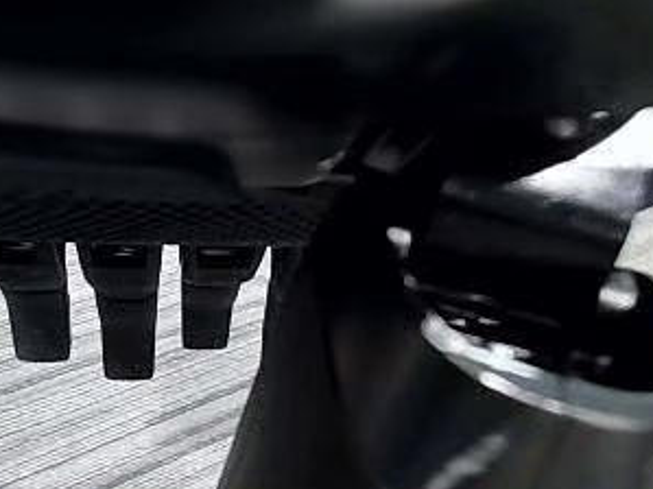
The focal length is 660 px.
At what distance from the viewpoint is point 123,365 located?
0.583 feet

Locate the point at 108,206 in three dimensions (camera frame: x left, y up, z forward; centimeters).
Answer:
(2.7, 0.5, 8.1)

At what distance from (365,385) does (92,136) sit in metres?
0.035

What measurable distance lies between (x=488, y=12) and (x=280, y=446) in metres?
0.044

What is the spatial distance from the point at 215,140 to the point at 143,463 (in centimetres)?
57.0

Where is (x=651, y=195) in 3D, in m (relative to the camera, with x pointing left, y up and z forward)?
(-0.035, 0.005, 0.079)

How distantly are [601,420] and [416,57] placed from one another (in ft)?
0.117

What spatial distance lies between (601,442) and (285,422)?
2.9 cm

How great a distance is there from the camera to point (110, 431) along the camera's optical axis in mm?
566

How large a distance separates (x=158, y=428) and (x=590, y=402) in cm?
57.8

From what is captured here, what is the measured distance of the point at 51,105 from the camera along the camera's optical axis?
5.9 centimetres

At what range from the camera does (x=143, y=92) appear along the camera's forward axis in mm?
59

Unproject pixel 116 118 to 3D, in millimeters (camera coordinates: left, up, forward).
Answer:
(20, 12, 62)

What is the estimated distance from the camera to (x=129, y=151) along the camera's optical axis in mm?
67

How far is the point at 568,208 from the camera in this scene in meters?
0.073

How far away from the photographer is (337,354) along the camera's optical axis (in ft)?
0.202

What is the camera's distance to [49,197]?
0.076 metres

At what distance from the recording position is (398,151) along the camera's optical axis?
7.1 cm
